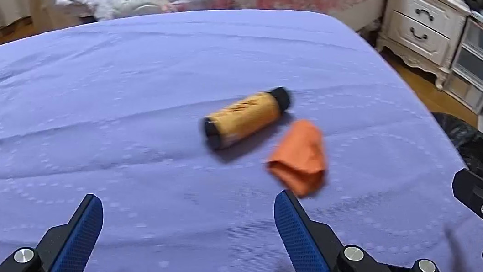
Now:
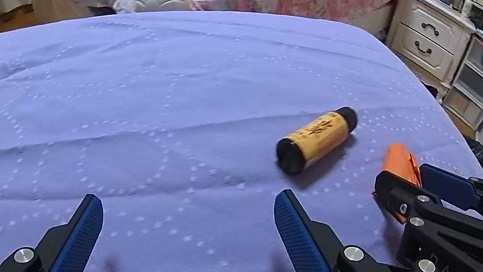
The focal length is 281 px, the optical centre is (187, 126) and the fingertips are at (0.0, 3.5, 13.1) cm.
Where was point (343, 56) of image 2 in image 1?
[297, 41]
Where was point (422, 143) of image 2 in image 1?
[372, 119]
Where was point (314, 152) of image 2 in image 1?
[233, 128]
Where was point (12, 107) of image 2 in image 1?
out of view
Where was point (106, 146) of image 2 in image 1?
[67, 136]
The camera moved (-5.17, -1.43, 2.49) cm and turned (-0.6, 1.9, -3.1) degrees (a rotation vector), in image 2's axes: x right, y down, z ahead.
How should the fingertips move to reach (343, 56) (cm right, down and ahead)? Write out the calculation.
Same point in image 1: (297, 41)
Lens distortion: too large to triangulate
Estimated depth ≈ 27.0 cm
Right of the camera ≈ 17.3 cm
Down from the camera ≈ -7.8 cm
Offset = (right, down, depth) - fingertips = (17.3, -7.8, 27.0) - (0.0, 3.5, 13.1) = (17.3, -11.3, 13.9) cm
Between the fingers? no
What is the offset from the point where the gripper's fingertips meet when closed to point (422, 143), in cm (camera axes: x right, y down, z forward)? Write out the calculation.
Same point in image 1: (372, 119)
Lens distortion: too large to triangulate
Estimated depth ≈ 17.5 cm
Right of the camera ≈ 19.8 cm
Down from the camera ≈ 1.4 cm
Offset = (right, down, depth) - fingertips = (19.8, 1.4, 17.5) - (0.0, 3.5, 13.1) = (19.8, -2.1, 4.4) cm
Between the fingers? no
